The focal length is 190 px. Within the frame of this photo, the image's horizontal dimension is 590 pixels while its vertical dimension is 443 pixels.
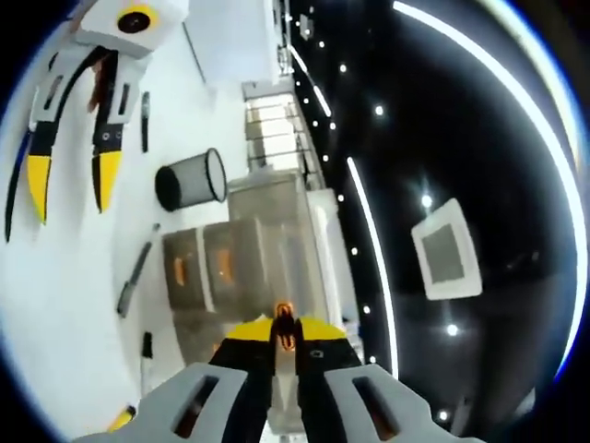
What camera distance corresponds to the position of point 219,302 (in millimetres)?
218

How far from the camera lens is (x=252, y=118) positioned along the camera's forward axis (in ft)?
18.34

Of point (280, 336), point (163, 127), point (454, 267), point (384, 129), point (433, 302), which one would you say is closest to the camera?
point (280, 336)

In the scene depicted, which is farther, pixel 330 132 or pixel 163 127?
pixel 330 132

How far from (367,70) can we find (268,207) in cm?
370.0

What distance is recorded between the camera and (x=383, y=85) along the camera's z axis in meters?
2.11

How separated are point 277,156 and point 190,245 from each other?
591.1 cm

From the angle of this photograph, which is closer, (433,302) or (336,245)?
(433,302)

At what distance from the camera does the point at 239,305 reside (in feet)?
0.71

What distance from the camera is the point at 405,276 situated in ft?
9.02

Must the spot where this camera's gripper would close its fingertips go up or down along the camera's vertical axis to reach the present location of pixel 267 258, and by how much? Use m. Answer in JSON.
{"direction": "up", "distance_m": 0.035}

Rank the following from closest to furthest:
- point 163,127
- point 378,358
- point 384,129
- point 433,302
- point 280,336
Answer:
point 280,336 < point 163,127 < point 433,302 < point 384,129 < point 378,358

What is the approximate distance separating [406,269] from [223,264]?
3221mm

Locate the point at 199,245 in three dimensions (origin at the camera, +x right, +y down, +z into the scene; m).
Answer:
(-0.115, 0.022, 0.233)

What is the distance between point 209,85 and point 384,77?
289.2 centimetres

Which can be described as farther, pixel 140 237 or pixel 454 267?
pixel 454 267

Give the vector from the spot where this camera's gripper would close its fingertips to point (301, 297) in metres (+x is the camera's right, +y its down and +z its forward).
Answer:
(-0.003, -0.008, 0.000)

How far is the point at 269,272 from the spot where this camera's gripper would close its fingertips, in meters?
0.04

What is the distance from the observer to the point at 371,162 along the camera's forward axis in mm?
3160

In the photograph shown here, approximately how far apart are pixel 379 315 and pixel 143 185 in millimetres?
4648

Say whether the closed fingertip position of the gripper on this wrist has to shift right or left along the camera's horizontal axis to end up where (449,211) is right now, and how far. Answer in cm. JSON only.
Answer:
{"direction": "right", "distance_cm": 153.9}

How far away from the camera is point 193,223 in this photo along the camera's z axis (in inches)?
14.54

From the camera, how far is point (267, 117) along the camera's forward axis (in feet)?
18.39

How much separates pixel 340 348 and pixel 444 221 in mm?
2109

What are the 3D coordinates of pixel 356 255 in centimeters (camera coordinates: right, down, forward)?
(166.3, 65.9, 462.9)

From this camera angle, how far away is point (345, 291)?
486.2 centimetres

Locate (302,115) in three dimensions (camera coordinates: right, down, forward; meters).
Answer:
(0.443, -3.659, 5.601)
